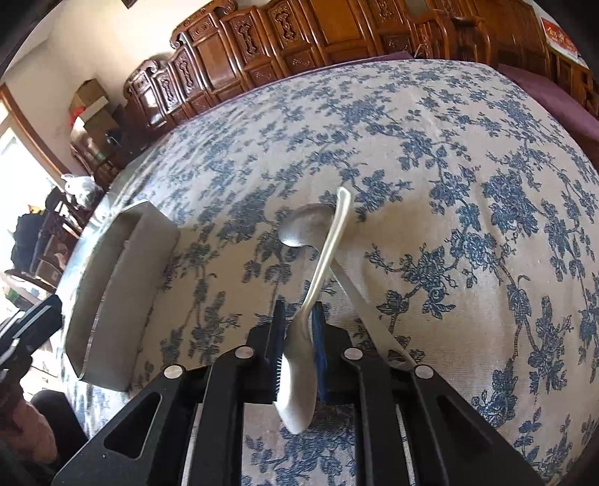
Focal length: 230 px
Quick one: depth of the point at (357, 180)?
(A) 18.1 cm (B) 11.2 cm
(A) 18.1 cm
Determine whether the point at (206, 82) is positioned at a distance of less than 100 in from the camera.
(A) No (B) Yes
(B) Yes
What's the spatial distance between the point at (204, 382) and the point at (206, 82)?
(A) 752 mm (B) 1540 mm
(B) 1540 mm
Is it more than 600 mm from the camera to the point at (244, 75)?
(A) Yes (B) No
(A) Yes
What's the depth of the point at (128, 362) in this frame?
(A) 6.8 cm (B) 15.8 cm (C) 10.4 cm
(B) 15.8 cm
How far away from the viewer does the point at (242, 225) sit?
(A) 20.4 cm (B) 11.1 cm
(A) 20.4 cm
